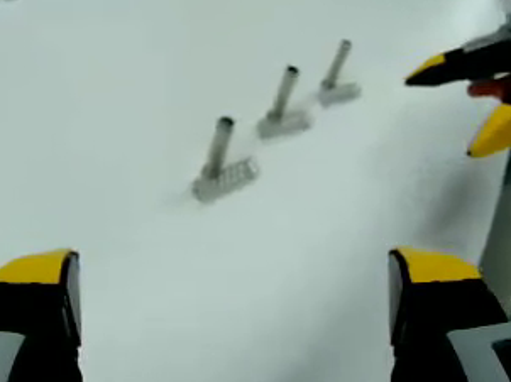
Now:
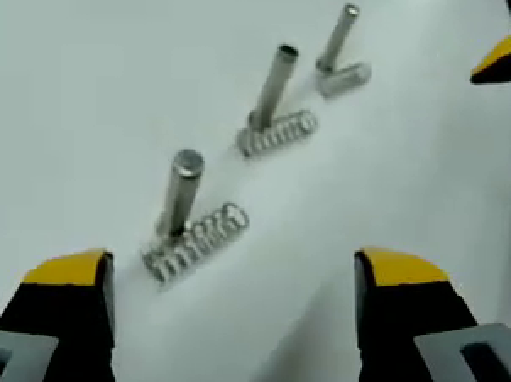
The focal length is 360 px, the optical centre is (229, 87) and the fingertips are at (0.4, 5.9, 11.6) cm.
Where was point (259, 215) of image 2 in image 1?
[267, 172]
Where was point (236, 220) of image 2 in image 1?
[252, 172]
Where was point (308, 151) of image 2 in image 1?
[308, 140]
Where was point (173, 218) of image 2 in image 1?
[213, 164]
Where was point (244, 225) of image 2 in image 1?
[257, 177]
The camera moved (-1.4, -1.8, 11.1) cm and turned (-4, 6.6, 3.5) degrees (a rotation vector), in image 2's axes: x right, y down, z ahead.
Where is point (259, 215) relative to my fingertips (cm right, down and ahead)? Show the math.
Match in image 1: (267, 172)
Lens distortion: small
With the camera's turn undone = (267, 172) rotated by (4, -6.6, -3.5) degrees = (229, 144)
Shift in y = 144 − 215 = -71 px
Pixels from centre = 144 − 87 = 57 px
Depth = (focal length × move down − pixels from centre × move ahead) / shift = (360 × (-1.8) − 57 × 11.1) / (-71) = (-648 − 632.7) / (-71) = -1280.7 / (-71) = 18.0 cm
Right of the camera ≈ 1.6 cm
Down from the camera ≈ 6.7 cm
From the fingertips = (right, down, depth) − fingertips = (1.6, 6.7, 18.0) − (0.4, 5.9, 11.6) = (1.2, 0.8, 6.4) cm
Between the fingers? no
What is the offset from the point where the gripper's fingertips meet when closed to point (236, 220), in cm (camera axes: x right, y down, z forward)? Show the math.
Match in image 1: (252, 172)
Lens distortion: small
With the camera's turn undone = (252, 172) rotated by (4, -6.6, -3.5) degrees = (215, 145)
Shift in y = 145 − 220 = -75 px
Pixels from centre = 145 − 87 = 58 px
Depth = (focal length × move down − pixels from centre × move ahead) / shift = (360 × (-1.8) − 58 × 11.1) / (-75) = (-648 − 643.8) / (-75) = -1291.8 / (-75) = 17.2 cm
Right of the camera ≈ 0.4 cm
Down from the camera ≈ 6.7 cm
From the fingertips = (right, down, depth) − fingertips = (0.4, 6.7, 17.2) − (0.4, 5.9, 11.6) = (0.0, 0.8, 5.6) cm
Between the fingers? no
